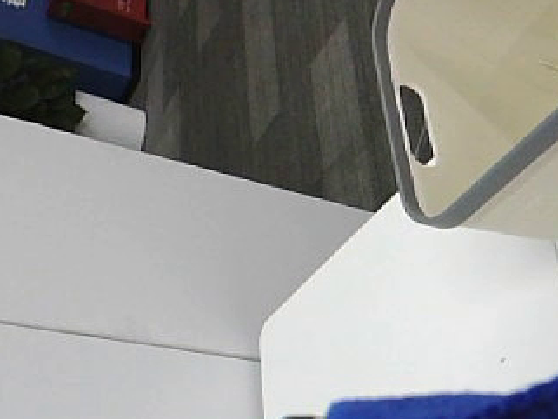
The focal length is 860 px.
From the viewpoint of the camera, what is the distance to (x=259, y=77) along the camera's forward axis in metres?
3.636

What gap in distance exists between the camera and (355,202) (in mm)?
2688

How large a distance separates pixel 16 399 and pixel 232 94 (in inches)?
114.05

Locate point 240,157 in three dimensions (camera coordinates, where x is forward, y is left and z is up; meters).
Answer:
(3.645, 0.160, 0.219)

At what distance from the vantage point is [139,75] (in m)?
5.428

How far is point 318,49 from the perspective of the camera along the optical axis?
3183 millimetres

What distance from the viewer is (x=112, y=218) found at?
4.494 ft

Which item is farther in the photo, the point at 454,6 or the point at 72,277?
the point at 72,277

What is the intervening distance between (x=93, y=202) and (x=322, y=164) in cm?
165.0

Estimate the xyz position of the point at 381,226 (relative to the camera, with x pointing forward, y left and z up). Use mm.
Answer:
(1056, -127, -21)

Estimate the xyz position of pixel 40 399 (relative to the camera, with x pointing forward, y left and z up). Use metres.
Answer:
(1.134, 0.310, -0.248)

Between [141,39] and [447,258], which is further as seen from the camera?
[141,39]

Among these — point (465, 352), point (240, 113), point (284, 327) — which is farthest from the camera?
point (240, 113)

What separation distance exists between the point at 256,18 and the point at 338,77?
96.8cm

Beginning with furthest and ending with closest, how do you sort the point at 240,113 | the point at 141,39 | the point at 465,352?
the point at 141,39 → the point at 240,113 → the point at 465,352

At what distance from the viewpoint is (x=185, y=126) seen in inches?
174.06

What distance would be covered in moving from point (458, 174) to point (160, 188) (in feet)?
2.809

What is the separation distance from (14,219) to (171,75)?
3639 mm

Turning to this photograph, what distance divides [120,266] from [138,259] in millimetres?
34

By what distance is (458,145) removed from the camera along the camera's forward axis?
0.695 metres

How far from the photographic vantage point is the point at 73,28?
517.1 centimetres

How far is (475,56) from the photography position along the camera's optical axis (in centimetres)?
75.8

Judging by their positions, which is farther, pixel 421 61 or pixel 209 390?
pixel 209 390
